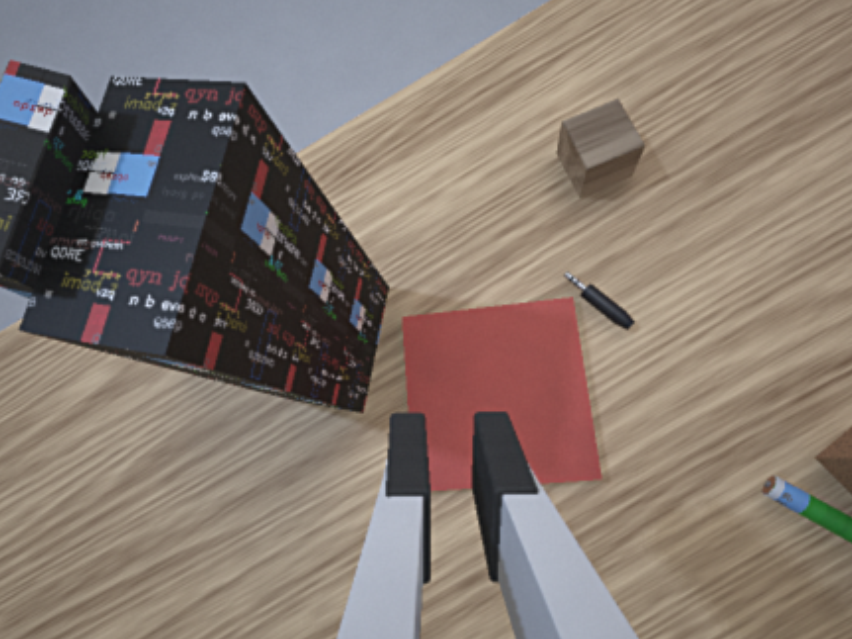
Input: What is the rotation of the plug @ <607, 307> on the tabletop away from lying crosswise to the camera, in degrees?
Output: 45
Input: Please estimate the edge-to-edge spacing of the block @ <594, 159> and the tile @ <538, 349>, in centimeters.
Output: 6.2
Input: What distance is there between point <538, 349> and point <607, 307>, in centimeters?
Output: 4.2
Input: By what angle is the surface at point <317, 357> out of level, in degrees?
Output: 90
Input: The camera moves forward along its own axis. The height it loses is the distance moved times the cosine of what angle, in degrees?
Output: 17
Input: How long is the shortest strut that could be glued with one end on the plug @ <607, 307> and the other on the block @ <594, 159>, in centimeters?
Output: 4.7
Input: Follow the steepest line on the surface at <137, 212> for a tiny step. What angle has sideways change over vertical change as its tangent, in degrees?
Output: 90
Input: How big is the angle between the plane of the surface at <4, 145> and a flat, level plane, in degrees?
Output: 20
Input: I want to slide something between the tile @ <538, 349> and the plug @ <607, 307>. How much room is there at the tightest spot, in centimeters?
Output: 0.4
